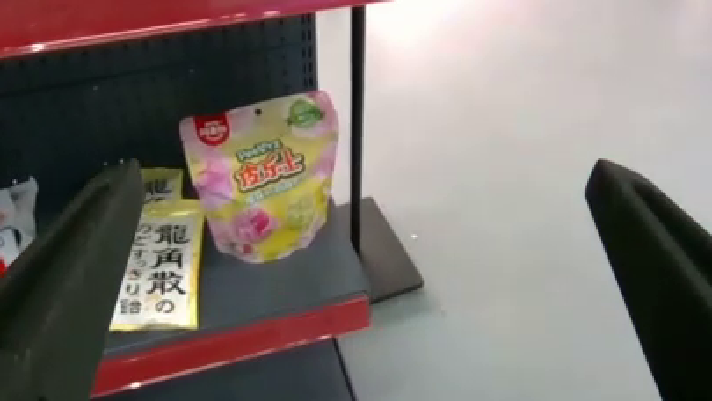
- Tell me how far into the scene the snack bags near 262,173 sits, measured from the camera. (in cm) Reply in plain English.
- The snack bags near 262,173 sits 64.6cm from the camera.
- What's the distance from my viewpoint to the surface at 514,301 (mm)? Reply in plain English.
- The camera sees the surface at 514,301 at a depth of 1379mm.
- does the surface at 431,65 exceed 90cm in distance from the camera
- yes
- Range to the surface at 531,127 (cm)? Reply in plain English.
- The surface at 531,127 is at a depth of 182.0cm.
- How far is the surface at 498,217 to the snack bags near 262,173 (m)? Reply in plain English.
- A string stretched from the surface at 498,217 to the snack bags near 262,173 would measure 1.034m.
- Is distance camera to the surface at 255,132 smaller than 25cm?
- no
